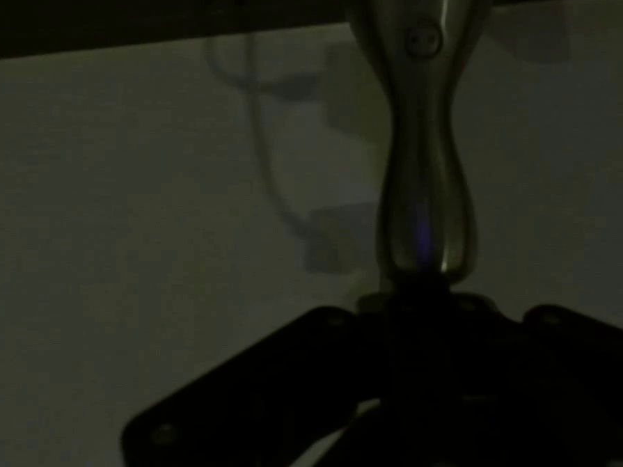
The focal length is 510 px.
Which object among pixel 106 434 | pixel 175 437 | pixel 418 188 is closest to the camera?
pixel 175 437

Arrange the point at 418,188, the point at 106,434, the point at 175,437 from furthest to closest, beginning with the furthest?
the point at 106,434 → the point at 418,188 → the point at 175,437

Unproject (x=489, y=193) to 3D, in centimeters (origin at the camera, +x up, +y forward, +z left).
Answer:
(2.1, 26.3, -9.2)

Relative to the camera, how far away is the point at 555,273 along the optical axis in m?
0.251

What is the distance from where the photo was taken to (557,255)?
0.830ft

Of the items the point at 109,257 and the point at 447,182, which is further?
the point at 109,257

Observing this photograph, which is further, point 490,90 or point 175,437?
point 490,90

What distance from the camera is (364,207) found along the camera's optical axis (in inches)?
10.63

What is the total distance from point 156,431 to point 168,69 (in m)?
0.250

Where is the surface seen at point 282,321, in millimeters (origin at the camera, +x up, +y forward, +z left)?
(-46, 263, 15)

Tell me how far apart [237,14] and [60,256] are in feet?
0.545

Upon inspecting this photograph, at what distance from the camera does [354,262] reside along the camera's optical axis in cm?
26.5

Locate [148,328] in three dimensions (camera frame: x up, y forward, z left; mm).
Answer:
(-50, 270, 86)

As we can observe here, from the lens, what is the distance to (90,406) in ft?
0.866

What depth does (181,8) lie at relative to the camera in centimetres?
29.0

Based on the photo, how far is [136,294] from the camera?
275mm

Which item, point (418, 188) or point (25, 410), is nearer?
point (418, 188)

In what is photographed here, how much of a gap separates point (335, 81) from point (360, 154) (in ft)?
0.144

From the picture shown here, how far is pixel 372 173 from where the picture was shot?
27.3 centimetres

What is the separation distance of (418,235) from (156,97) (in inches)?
8.08

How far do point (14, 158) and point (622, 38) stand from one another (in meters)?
0.340

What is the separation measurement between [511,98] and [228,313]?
187 mm

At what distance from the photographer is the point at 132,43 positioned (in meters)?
0.299
